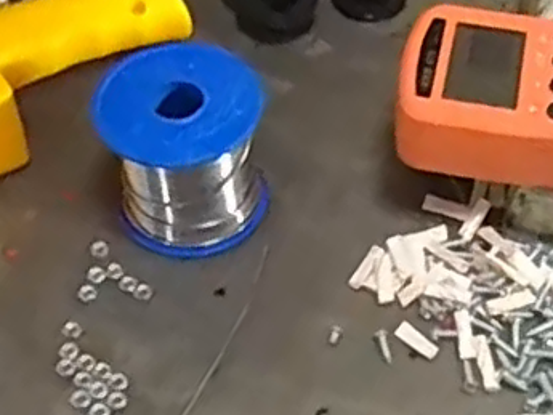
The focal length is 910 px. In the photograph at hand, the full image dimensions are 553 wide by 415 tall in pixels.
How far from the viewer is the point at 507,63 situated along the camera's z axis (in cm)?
35.7

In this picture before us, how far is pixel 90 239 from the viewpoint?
1.263 ft

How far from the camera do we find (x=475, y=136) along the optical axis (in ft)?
1.12

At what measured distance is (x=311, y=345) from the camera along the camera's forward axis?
1.159 feet

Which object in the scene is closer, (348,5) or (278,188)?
(278,188)

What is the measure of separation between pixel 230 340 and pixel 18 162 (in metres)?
0.13

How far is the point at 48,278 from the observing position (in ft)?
1.22

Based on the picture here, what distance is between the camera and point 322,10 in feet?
1.55

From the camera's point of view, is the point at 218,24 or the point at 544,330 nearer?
the point at 544,330

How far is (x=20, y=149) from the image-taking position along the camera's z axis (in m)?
0.40

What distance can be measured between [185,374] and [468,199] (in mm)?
143

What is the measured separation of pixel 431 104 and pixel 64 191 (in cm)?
16.5

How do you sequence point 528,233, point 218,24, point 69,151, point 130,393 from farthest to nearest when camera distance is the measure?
point 218,24
point 69,151
point 528,233
point 130,393

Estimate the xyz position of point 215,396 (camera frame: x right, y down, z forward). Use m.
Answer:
(-0.023, 0.072, 0.341)

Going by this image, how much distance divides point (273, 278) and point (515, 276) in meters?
0.10

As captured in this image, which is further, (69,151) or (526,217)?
(69,151)

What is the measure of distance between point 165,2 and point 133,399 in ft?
0.63

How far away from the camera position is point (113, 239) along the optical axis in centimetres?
38.5

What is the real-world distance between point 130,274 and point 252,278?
0.164ft

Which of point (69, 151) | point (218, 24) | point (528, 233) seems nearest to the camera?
point (528, 233)

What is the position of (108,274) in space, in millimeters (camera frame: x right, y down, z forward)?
(-68, 28, 374)

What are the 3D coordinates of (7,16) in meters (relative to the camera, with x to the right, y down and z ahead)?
(-0.121, -0.085, 0.425)

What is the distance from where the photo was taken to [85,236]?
385mm
